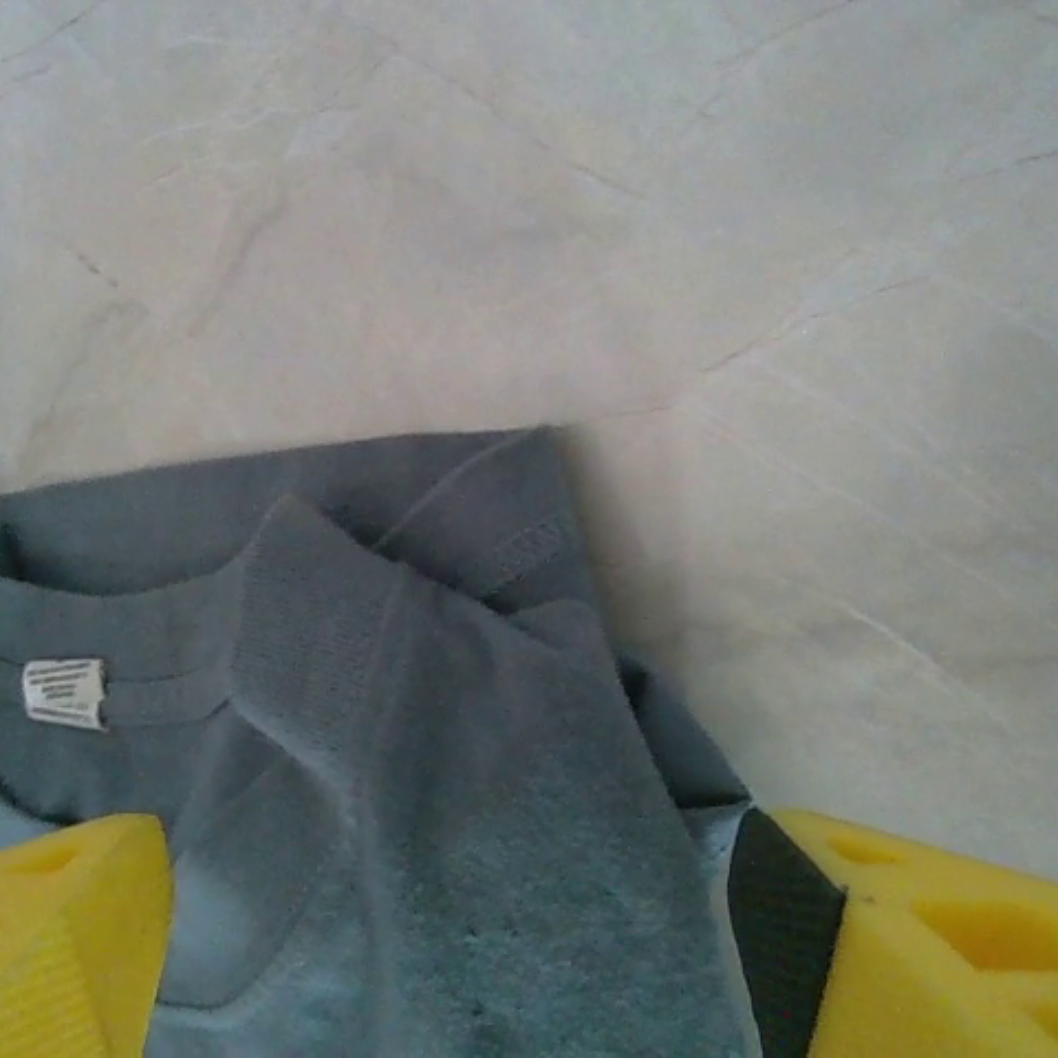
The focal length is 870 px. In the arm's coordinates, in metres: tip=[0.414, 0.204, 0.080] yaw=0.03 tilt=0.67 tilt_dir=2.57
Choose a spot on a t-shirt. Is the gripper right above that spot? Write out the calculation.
T-shirt: at (386, 743)
Where the gripper would land: (609, 742)
Offset right in the picture ≈ -0.032 m
Offset up in the picture ≈ -0.002 m
Picture right, in the arm's axes = (cos(yaw), sin(yaw)) = (cos(0.03), sin(0.03)) = (1.000, 0.030)
Picture up, in the arm's axes = (-sin(yaw), cos(yaw)) = (-0.030, 1.000)
Move = offset right * picture right + offset up * picture up = -0.032 * (1.000, 0.030) + (-0.002) * (-0.030, 1.000) = (-0.032, -0.003) m
Target = tip + move = (0.414, 0.204) + (-0.032, -0.003) = (0.382, 0.201) m
Distance to move = sqrt((-0.032)^2 + (-0.003)^2) = 0.032 m
Lined up (within 0.02 m)? 0.032 >= 0.02, so no
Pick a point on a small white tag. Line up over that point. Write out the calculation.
Small white tag: at (62, 688)
Where the gripper would land: (609, 742)
Offset right in the picture ≈ -0.150 m
Offset up in the picture ≈ -0.016 m (measured in the arm's xy plane; from this camera angle, the point appears above the landing spot)
Picture right, in the arm's axes = (cos(yaw), sin(yaw)) = (cos(0.03), sin(0.03)) = (1.000, 0.030)
Picture up, in the arm's axes = (-sin(yaw), cos(yaw)) = (-0.030, 1.000)
Move = offset right * picture right + offset up * picture up = -0.150 * (1.000, 0.030) + (-0.016) * (-0.030, 1.000) = (-0.150, -0.021) m
Target = tip + move = (0.414, 0.204) + (-0.150, -0.021) = (0.264, 0.183) m
Distance to move = sqrt((-0.150)^2 + (-0.021)^2) = 0.151 m
Lined up to begin with (within 0.02 m)? 0.151 >= 0.02, so no
